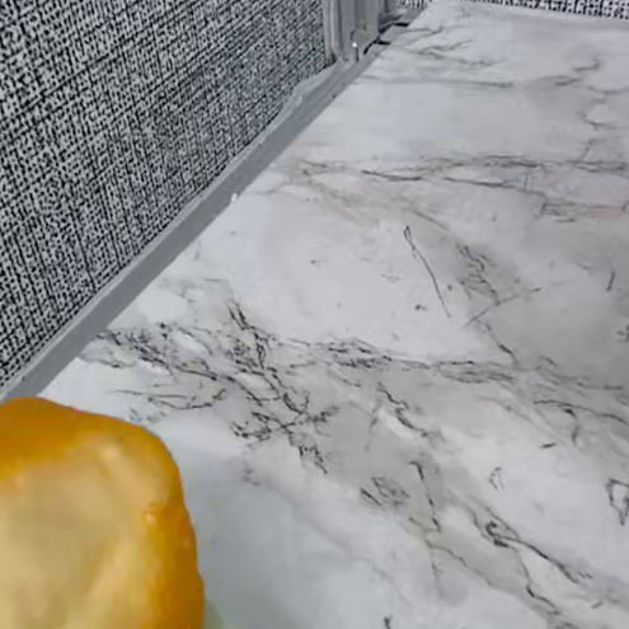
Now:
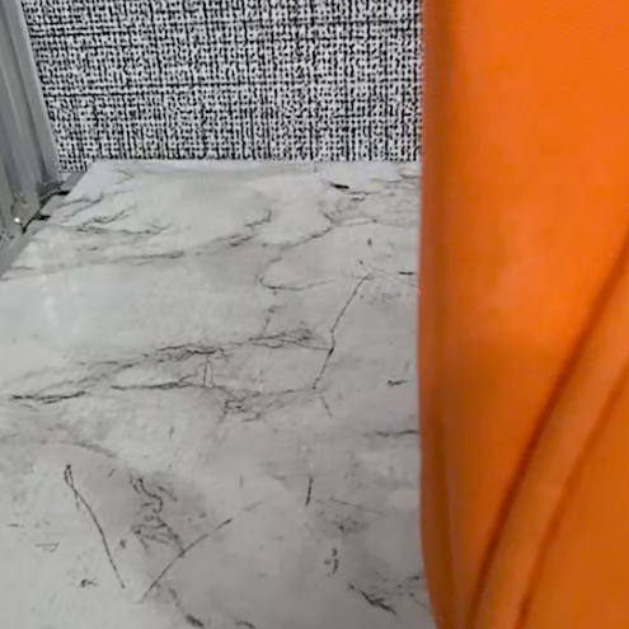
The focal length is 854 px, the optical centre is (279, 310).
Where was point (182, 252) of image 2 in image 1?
[512, 83]
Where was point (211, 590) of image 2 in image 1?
[521, 332]
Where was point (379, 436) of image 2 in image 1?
out of view
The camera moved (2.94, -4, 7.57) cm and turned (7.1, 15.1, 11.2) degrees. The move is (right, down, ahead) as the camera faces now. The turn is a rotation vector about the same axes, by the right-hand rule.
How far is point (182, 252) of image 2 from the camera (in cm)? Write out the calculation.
In image 1: (512, 83)
Lens distortion: small, but non-square pixels can throw off triangulation
Estimated depth ≈ 41.4 cm
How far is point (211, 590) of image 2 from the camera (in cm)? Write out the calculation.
In image 1: (521, 332)
Lens distortion: small, but non-square pixels can throw off triangulation
Estimated depth ≈ 25.5 cm
